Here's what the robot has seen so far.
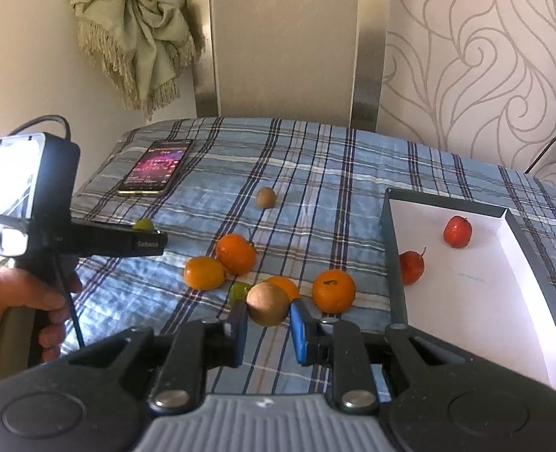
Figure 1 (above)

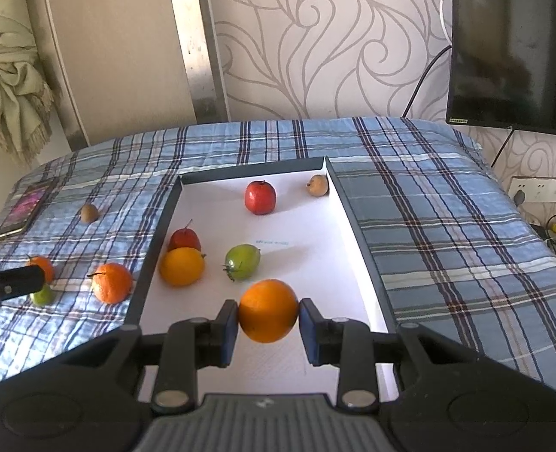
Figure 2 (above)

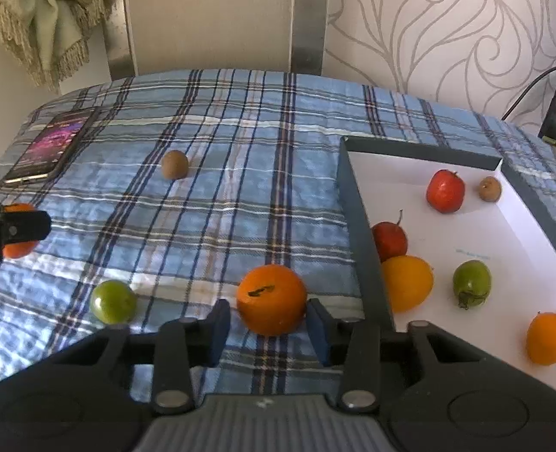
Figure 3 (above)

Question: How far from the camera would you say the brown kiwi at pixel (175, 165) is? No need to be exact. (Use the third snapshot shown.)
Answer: 26 centimetres.

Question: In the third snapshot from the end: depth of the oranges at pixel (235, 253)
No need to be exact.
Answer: 29 centimetres.

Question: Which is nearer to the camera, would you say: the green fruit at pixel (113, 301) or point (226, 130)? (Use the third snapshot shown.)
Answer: The green fruit at pixel (113, 301).

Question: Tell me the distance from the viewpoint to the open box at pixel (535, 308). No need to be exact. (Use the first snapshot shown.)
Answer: 24 centimetres.

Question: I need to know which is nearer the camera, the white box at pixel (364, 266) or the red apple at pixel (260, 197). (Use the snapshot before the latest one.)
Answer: The white box.

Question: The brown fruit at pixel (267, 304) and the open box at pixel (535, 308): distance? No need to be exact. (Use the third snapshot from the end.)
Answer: 29 centimetres.

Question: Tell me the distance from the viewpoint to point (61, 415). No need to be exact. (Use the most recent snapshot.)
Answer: 4 centimetres.

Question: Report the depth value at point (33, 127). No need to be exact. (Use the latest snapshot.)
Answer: 35 centimetres.

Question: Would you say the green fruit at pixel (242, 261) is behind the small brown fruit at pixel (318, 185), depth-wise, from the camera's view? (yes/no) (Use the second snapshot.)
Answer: No.

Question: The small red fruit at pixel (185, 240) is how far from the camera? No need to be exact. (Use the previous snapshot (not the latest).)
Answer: 28 centimetres.

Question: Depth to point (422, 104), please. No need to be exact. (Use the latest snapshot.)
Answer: 39 centimetres.

